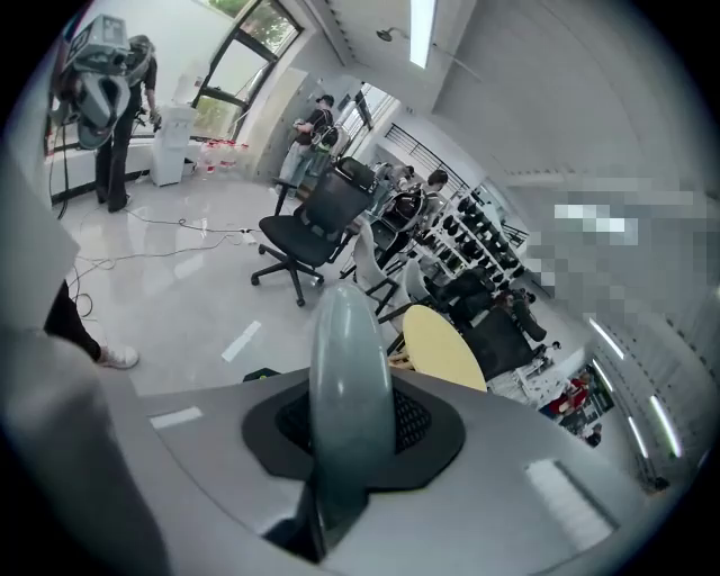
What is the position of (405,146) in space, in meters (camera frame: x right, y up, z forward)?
(2.021, 6.197, 6.335)

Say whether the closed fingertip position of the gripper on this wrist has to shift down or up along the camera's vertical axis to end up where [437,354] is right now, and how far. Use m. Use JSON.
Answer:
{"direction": "down", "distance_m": 0.230}

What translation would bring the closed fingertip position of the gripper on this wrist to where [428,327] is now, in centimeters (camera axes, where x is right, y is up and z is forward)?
(31.4, -15.0, 62.7)

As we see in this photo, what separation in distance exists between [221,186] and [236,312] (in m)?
1.914

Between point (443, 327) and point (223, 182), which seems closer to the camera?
point (443, 327)

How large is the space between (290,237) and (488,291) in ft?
8.273

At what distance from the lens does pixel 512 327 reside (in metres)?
1.026

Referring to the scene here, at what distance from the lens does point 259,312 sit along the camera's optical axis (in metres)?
1.024

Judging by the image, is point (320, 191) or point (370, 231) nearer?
point (370, 231)

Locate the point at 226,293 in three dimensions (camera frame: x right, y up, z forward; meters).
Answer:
(-0.884, -0.062, 0.949)

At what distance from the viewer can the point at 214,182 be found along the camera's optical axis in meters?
1.594

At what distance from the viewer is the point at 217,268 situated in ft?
3.311

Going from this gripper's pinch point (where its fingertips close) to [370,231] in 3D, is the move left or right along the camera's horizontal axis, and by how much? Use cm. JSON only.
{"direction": "right", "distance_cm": 6.8}

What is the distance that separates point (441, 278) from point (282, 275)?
1.970m

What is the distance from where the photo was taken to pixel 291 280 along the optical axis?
1402 millimetres

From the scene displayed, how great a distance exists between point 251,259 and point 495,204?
32.807 ft

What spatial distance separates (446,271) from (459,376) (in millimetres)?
1844

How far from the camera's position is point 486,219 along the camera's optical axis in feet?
7.517

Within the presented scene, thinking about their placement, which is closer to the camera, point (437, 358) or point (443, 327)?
point (437, 358)

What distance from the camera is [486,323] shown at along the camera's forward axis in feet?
3.878

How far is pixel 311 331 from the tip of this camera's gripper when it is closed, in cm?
117.0

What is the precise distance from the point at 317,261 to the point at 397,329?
684 millimetres

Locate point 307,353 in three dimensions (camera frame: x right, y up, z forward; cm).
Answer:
(-34.7, -45.9, 103.7)

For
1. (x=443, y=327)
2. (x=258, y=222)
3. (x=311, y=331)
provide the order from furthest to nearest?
(x=258, y=222) → (x=311, y=331) → (x=443, y=327)

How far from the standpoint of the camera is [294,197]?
2.680m

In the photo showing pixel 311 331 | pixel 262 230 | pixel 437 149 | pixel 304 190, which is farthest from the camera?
pixel 437 149

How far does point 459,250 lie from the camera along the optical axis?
2.703m
